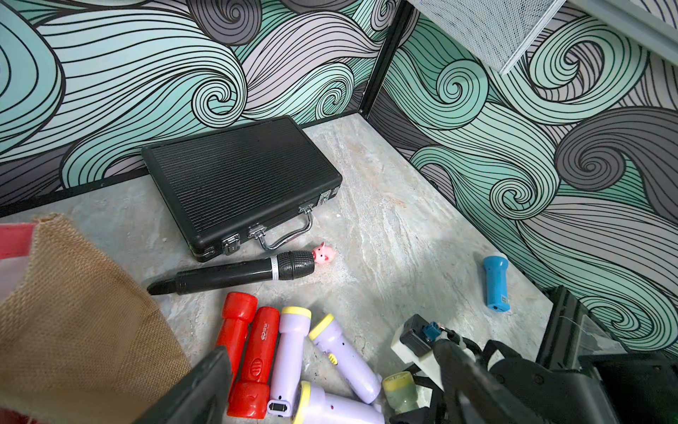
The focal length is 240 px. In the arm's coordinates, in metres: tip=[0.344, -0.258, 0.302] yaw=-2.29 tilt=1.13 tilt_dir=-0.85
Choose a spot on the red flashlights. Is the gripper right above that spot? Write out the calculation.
Red flashlights: at (257, 352)
Where the gripper would land: (278, 390)
Offset right in the picture ≈ -0.034 m
Offset up in the picture ≈ 0.038 m
Picture right, in the arm's axes = (cos(yaw), sin(yaw)) = (cos(-2.29), sin(-2.29)) = (-0.659, -0.752)
Picture up, in the arm's axes = (-sin(yaw), cos(yaw)) = (0.752, -0.659)
Move = offset right × picture right + offset up × picture up = -0.034 × (-0.659, -0.752) + 0.038 × (0.752, -0.659) = (0.051, 0.001) m
Target = tip + move = (0.344, -0.258) + (0.051, 0.001) = (0.395, -0.257) m
Distance to move = √(0.051² + 0.001²) = 0.051 m
Lined up (within 0.02 m)? 0.051 ≥ 0.02, so no
